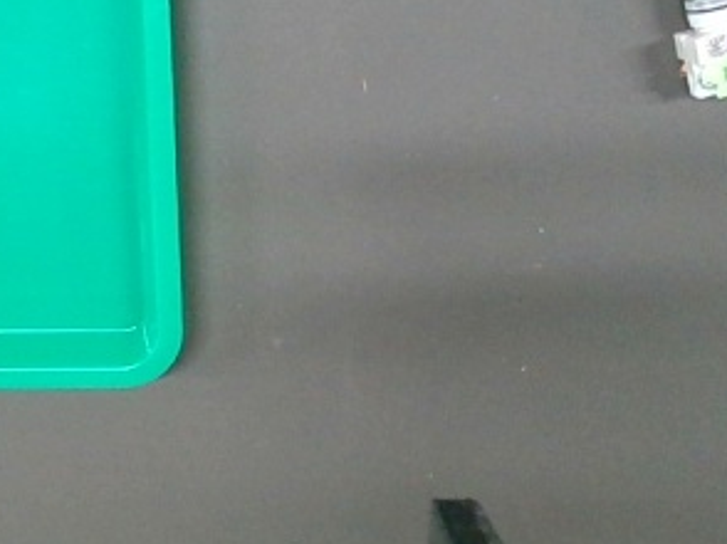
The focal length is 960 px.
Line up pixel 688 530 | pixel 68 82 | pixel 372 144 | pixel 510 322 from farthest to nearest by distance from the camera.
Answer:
pixel 688 530 > pixel 510 322 > pixel 372 144 > pixel 68 82

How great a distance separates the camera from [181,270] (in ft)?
1.820

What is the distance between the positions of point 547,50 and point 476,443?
24.0cm

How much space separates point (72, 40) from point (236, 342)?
201mm

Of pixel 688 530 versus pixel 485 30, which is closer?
pixel 485 30

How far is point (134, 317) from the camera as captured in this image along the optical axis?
0.559 meters

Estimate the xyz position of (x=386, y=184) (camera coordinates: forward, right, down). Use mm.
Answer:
(550, 12, -50)

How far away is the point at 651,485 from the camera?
2.078 feet

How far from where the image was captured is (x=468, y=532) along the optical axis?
143mm

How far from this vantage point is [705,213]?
1.890ft

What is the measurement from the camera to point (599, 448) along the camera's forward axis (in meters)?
0.621

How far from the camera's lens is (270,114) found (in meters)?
0.529

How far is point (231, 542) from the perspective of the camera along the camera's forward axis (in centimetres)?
62.1

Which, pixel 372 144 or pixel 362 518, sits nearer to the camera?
pixel 372 144

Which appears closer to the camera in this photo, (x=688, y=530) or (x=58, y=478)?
(x=58, y=478)

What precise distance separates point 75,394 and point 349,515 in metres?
0.189

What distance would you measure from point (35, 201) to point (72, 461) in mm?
170

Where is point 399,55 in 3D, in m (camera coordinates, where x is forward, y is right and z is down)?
(0.526, 0.018, -0.119)

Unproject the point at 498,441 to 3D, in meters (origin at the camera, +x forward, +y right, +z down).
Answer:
(0.613, 0.079, 0.102)

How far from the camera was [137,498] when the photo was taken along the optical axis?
1.980 feet

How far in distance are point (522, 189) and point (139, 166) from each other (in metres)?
0.216

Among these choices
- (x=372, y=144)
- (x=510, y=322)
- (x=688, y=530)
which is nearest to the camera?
(x=372, y=144)

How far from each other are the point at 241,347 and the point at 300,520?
125mm
